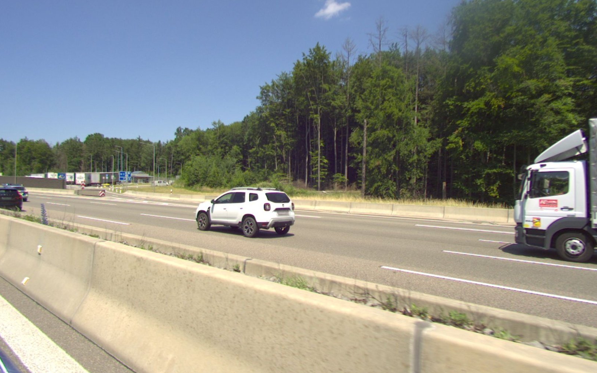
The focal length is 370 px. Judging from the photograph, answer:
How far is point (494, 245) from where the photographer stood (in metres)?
12.1

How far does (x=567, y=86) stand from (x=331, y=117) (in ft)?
144

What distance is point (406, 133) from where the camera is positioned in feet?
159

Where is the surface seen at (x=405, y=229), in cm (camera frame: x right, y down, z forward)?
(486, 187, 1691)

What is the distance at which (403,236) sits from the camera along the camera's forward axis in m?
14.0

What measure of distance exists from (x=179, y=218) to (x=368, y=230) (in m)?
10.5

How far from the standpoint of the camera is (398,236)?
14093mm

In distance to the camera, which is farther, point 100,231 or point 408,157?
point 408,157

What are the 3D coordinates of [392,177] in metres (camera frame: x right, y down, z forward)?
(12.97, -1.23, 51.08)

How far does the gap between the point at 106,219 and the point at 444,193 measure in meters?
45.6

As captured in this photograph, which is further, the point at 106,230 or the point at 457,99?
the point at 457,99

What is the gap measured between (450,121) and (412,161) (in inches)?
332

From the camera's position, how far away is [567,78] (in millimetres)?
41886

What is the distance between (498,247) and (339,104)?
60965 millimetres

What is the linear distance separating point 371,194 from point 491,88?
1926cm

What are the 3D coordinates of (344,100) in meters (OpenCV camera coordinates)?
(8.98, -16.44, 71.91)

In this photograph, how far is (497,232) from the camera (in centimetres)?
1647

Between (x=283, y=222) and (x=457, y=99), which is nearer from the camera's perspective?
(x=283, y=222)

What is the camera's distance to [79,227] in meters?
14.5

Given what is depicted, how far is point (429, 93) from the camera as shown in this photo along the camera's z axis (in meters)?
61.1

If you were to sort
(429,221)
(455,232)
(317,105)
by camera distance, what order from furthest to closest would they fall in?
(317,105), (429,221), (455,232)

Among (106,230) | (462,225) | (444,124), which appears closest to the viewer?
(106,230)

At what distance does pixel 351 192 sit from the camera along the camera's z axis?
201 ft
